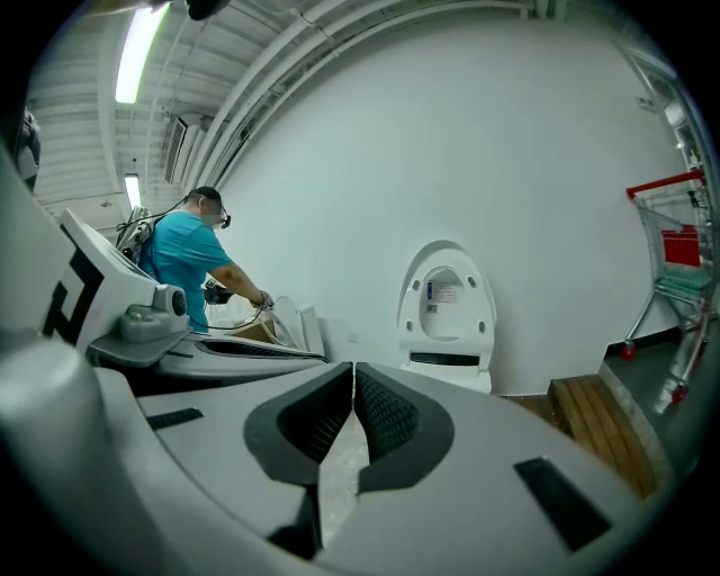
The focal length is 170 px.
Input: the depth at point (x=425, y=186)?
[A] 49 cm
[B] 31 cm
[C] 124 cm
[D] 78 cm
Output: D
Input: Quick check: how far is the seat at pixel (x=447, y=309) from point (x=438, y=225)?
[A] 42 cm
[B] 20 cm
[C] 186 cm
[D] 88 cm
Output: A
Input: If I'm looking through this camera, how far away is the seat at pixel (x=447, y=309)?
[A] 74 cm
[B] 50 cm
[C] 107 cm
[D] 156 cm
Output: A
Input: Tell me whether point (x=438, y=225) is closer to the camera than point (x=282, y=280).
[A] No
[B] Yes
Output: B
